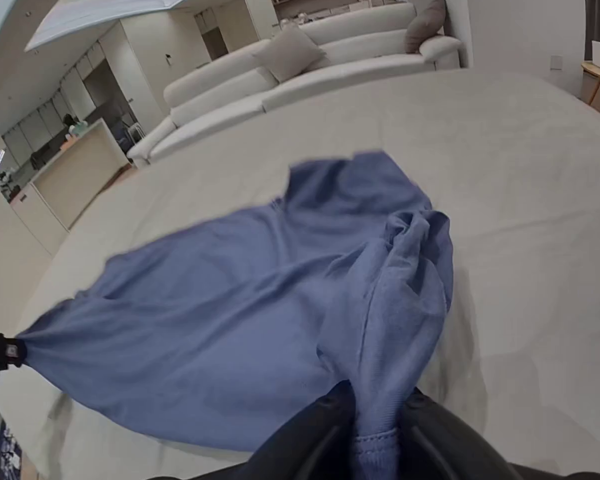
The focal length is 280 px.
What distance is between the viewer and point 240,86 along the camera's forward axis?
7.318ft

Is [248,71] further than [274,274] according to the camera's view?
Yes

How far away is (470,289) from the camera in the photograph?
22.1 centimetres

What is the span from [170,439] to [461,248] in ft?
1.152

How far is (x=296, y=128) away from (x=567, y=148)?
0.587 metres

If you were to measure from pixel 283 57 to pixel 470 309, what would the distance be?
2.316m

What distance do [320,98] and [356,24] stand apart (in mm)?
1596

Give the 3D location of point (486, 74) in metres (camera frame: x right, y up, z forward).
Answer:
(0.512, 0.518, 0.628)

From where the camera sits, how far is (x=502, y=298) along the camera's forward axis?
0.200 meters

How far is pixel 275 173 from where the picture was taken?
0.521 meters

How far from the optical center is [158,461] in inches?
8.65

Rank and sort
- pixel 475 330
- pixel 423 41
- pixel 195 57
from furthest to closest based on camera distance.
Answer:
pixel 195 57 > pixel 423 41 > pixel 475 330

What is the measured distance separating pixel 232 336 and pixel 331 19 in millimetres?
2478

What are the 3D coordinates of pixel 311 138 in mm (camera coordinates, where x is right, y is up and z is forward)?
(18, 216, 589)

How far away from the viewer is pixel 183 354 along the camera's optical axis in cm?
24.4

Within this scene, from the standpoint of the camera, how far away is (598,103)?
1.064 metres

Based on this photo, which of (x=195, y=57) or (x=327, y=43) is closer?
(x=327, y=43)

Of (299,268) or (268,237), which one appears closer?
(299,268)

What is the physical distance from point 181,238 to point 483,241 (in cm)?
43.9

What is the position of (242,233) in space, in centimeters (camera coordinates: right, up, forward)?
(-8.0, 1.0, 39.4)

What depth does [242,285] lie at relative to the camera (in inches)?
10.75

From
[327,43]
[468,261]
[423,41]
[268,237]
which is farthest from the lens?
[327,43]

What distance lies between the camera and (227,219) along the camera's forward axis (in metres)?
0.448
